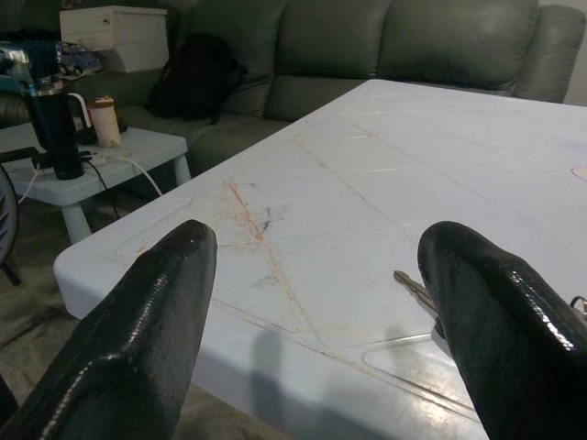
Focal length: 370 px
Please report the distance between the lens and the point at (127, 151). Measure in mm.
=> Close to 1231 millimeters.
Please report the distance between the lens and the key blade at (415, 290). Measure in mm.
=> Close to 241 millimeters.
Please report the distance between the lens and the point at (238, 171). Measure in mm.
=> Close to 397 millimeters.
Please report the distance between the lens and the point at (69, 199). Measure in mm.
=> Close to 998 millimeters.
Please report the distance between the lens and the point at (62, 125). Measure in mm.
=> Close to 990 millimeters.
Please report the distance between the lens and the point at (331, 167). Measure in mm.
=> Close to 415 millimeters.
